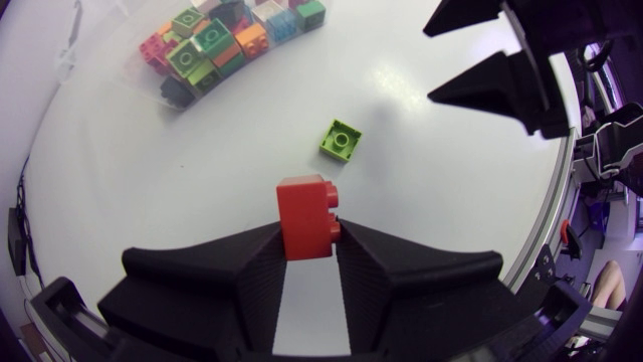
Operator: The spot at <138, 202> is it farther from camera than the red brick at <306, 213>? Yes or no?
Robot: yes
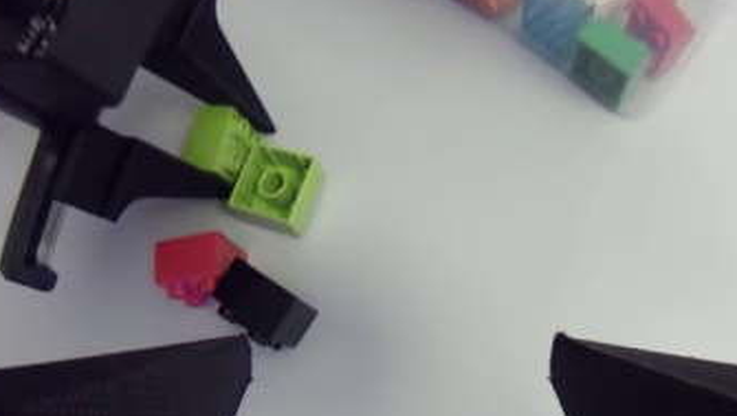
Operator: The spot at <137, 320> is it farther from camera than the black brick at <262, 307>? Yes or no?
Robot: yes
